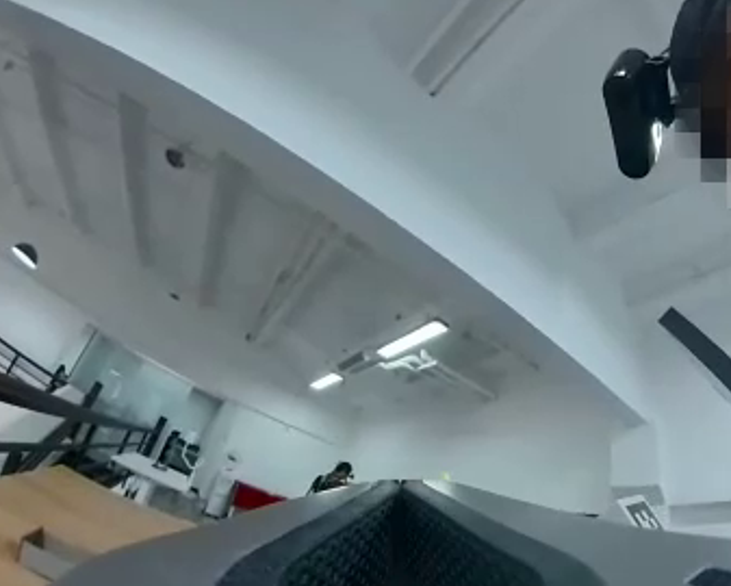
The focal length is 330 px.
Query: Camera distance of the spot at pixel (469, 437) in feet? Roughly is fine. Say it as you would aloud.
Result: Thirteen feet
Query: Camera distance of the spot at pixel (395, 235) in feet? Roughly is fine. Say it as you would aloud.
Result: Five feet
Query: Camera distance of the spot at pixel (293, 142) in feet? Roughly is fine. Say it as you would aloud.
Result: Four feet
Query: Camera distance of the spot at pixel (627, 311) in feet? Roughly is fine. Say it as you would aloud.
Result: Eight feet
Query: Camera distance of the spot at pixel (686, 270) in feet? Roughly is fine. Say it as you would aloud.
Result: Seven feet
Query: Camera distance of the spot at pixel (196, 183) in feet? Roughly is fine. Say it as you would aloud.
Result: Twelve feet
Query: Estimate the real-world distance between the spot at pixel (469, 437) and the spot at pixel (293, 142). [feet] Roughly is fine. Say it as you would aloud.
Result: Thirteen feet
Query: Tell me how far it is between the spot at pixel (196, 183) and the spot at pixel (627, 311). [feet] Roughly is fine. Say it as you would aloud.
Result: Sixteen feet
